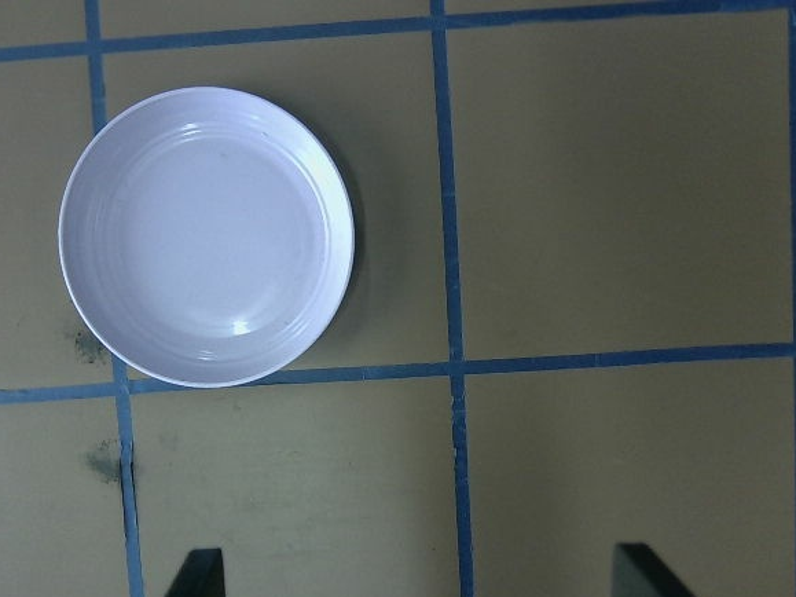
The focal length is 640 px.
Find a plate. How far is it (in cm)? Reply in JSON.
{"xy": [205, 227], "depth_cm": 44.6}
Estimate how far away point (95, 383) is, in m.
0.457
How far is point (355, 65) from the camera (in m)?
0.440
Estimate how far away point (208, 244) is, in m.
0.446
